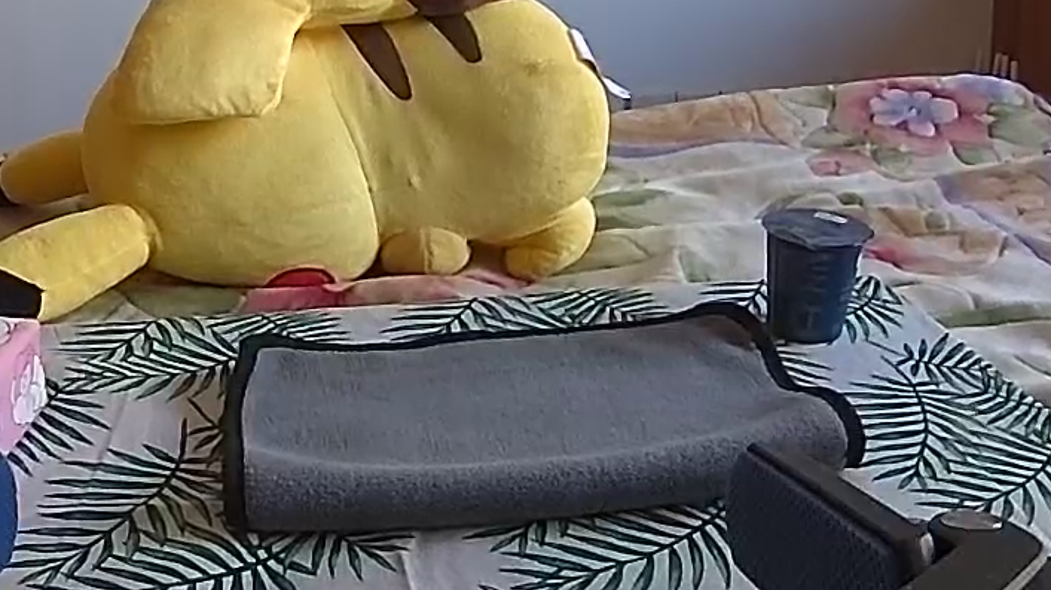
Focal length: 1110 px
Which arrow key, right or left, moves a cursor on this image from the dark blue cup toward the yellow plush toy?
Left
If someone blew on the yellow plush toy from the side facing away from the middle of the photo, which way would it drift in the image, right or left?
Right
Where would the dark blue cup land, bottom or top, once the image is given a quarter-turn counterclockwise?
Top
